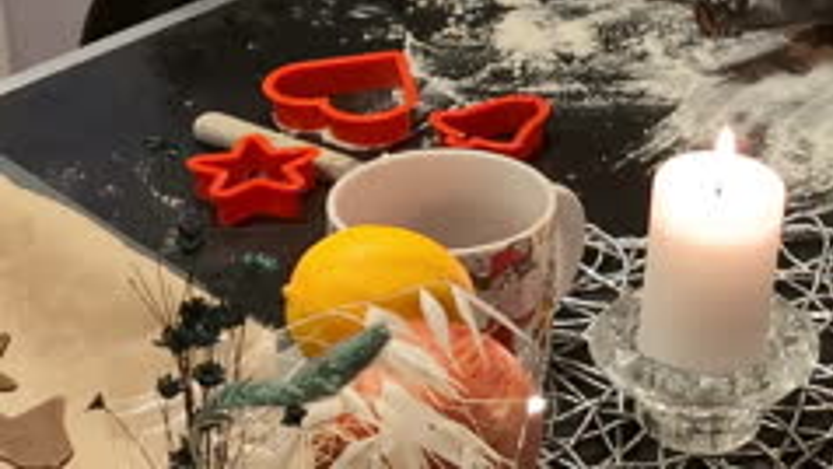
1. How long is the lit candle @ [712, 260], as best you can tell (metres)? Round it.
My estimate is 0.1 m.
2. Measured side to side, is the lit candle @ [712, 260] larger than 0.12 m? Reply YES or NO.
NO
